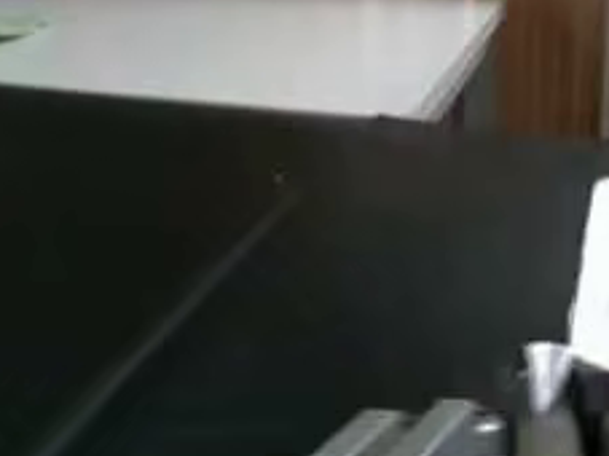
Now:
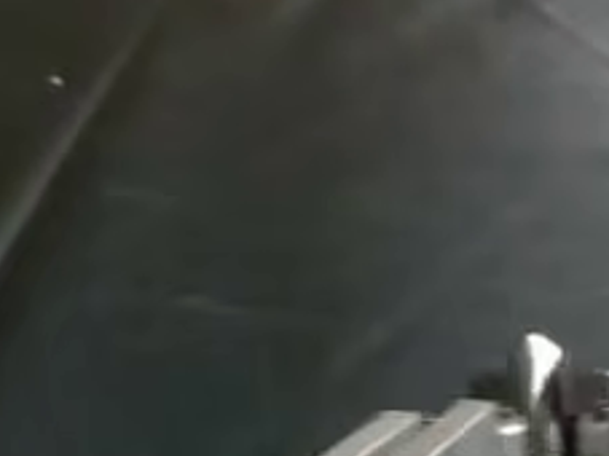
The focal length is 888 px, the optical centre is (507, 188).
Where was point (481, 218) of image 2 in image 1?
[532, 254]
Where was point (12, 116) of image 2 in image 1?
[247, 193]
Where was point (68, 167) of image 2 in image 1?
[279, 217]
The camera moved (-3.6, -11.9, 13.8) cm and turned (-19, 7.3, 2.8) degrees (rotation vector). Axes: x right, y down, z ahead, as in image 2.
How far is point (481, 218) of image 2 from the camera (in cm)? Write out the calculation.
Same point in image 1: (532, 254)
Lens distortion: small
Without the rotation = (532, 254) rotated by (19, -7.3, -2.8) degrees = (412, -45)
Disparity in y = -45 - 218 = -263 px
Pixels from centre = -45 - 188 = -233 px
Depth = (focal length · move down - pixels from centre · move ahead) / disparity = (888 · (-11.9) - (-233) · 13.8) / (-263) = (-10567.2 - (-3215.4)) / (-263) = -7351.8 / (-263) = 28.0 cm
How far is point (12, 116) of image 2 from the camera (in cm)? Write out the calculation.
Same point in image 1: (247, 193)
Lens distortion: small
Without the rotation = (247, 193) rotated by (19, -7.3, -2.8) degrees = (92, -102)
Disparity in y = -102 - 116 = -218 px
Pixels from centre = -102 - 188 = -290 px
Depth = (focal length · move down - pixels from centre · move ahead) / disparity = (888 · (-11.9) - (-290) · 13.8) / (-218) = (-10567.2 - (-4002)) / (-218) = -6565.2 / (-218) = 30.1 cm
